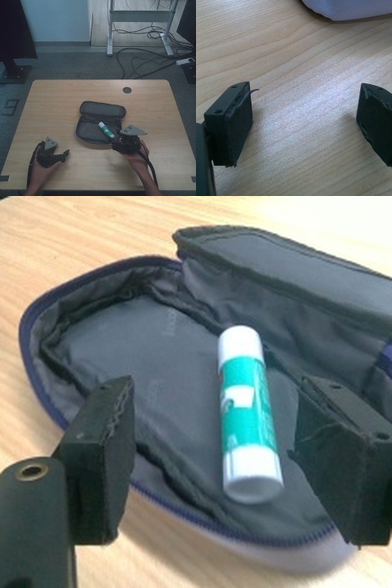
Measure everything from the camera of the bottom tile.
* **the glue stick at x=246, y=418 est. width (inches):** 0.9
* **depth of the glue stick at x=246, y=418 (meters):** 0.170
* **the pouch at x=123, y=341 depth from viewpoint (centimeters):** 24.6
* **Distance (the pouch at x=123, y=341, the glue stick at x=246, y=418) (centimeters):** 11.1
